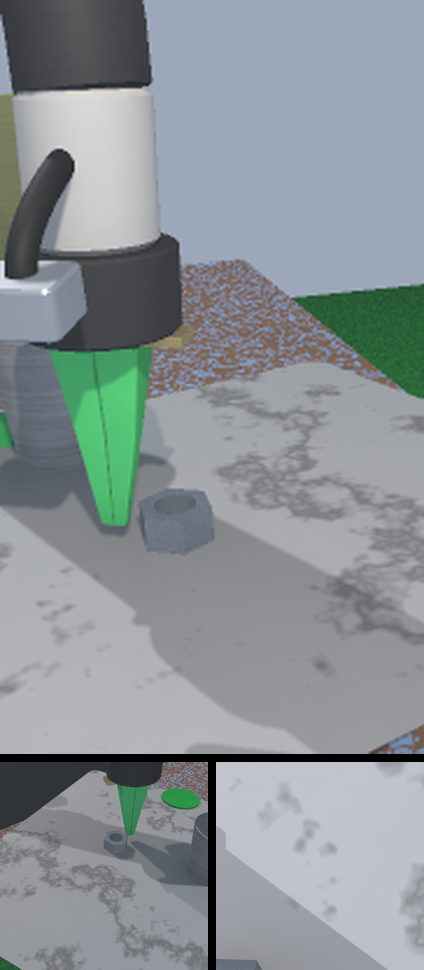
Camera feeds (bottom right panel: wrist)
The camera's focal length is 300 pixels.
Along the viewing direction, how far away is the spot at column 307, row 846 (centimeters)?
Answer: Looks like 14.8cm.
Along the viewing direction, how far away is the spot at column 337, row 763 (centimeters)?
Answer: I'd say 14.3cm.
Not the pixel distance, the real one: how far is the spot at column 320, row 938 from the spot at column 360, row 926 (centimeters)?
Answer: Around 2.1cm.
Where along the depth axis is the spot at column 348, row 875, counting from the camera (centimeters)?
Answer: The spot at column 348, row 875 sits about 15.3cm away.
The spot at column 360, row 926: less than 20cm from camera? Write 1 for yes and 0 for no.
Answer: 1
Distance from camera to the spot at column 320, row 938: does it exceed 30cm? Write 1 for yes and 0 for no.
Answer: 0
